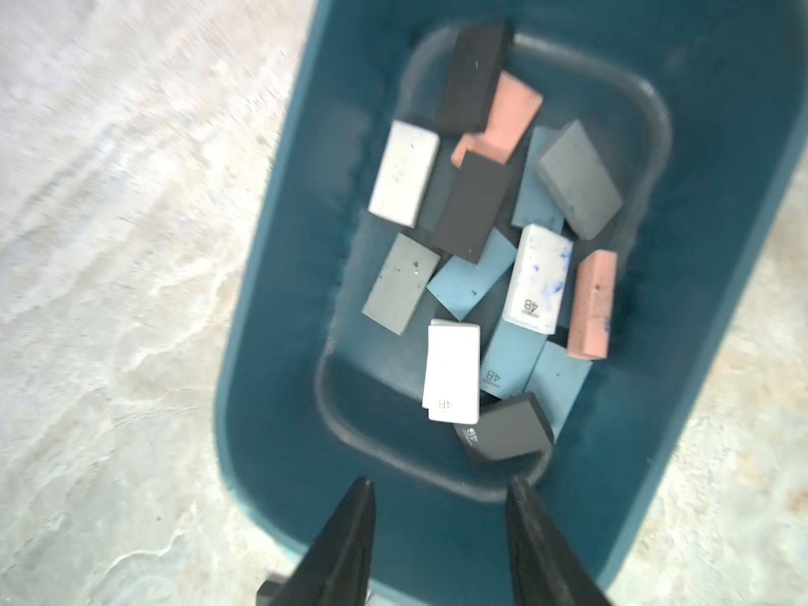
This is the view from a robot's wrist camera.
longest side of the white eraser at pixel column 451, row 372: 4.6 cm
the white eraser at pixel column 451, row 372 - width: 2.6 cm
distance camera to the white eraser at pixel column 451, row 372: 16.4 cm
